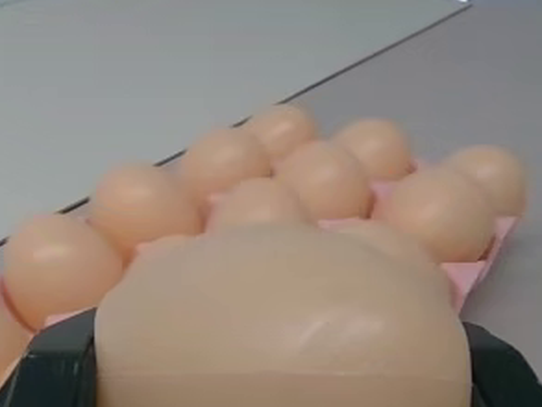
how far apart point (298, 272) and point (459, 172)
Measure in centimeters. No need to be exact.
Roughly 21 cm.
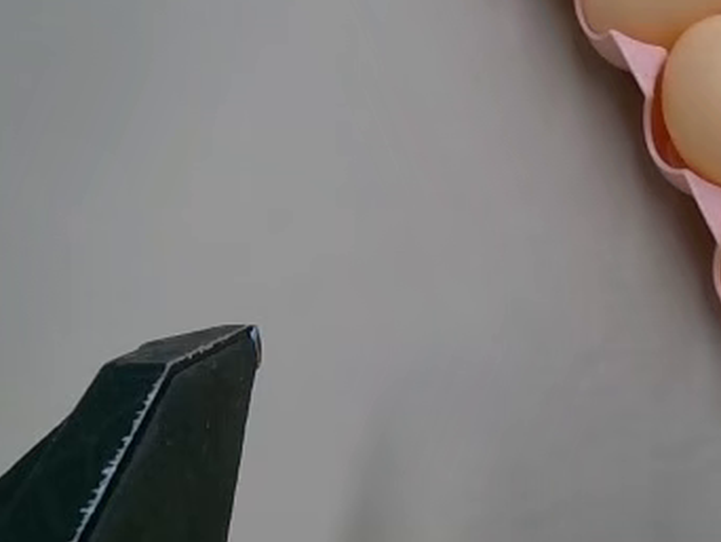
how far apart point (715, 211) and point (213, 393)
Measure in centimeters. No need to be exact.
Roughly 17 cm.
